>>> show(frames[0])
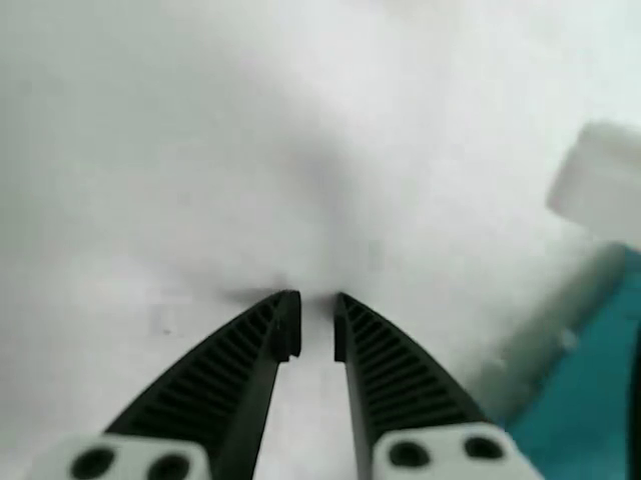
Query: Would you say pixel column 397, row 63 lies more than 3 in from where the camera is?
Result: yes
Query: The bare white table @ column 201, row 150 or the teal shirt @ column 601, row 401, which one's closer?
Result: the bare white table
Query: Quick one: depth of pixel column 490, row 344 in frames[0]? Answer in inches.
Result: ~6.4 in
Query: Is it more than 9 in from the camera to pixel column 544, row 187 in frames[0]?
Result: no
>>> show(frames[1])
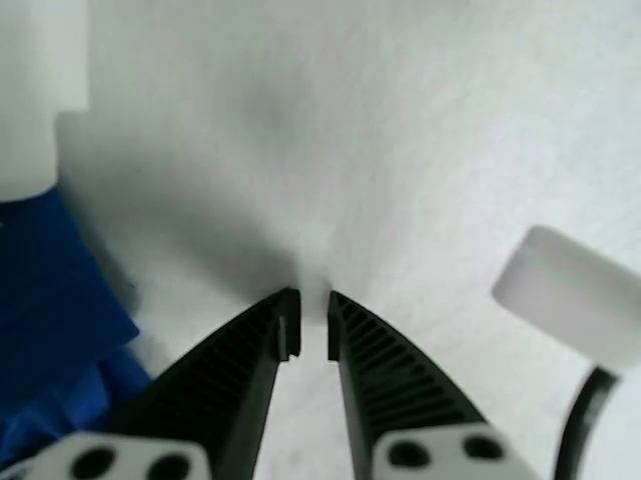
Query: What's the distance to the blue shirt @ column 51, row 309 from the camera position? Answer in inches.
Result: ~4.5 in
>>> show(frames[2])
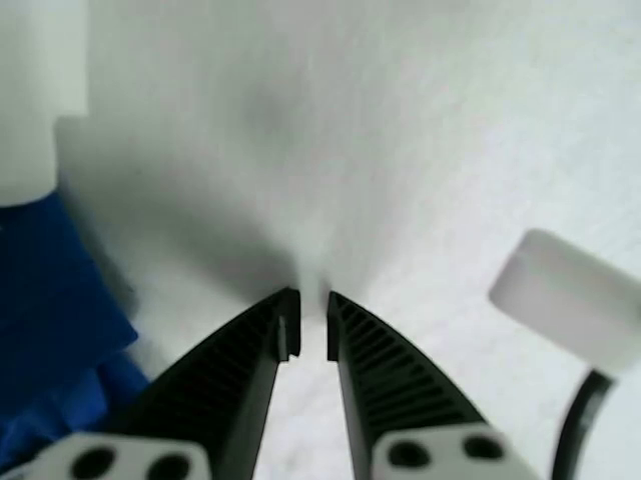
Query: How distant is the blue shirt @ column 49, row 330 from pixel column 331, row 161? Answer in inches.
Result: ~3.3 in
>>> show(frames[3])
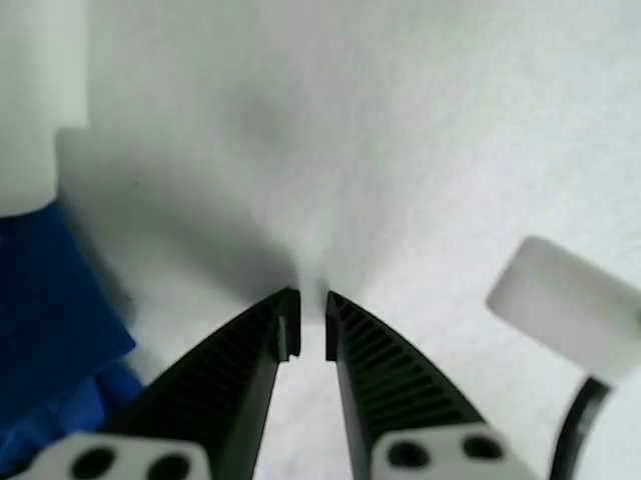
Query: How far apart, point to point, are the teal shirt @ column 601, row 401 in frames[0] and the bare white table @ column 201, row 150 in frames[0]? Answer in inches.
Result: ~5.9 in
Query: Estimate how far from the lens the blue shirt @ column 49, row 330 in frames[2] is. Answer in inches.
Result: ~4.5 in
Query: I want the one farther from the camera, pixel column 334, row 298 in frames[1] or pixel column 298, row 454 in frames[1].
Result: pixel column 298, row 454 in frames[1]
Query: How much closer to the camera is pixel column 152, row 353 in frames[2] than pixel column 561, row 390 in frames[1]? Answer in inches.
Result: 1.0 in
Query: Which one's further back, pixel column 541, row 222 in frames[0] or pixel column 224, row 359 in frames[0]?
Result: pixel column 541, row 222 in frames[0]
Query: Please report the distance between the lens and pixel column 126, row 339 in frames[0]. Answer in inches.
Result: ~5.9 in
